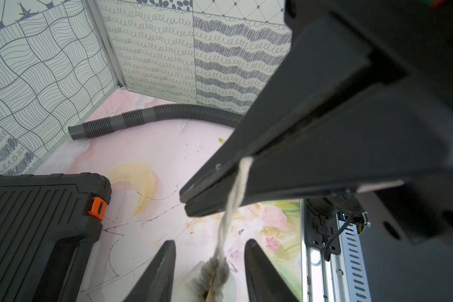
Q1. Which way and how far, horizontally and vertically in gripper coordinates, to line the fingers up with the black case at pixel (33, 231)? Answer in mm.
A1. 324mm left, 180mm down

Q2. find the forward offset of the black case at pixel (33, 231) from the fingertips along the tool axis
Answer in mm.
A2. 160mm

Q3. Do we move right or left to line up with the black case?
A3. Left

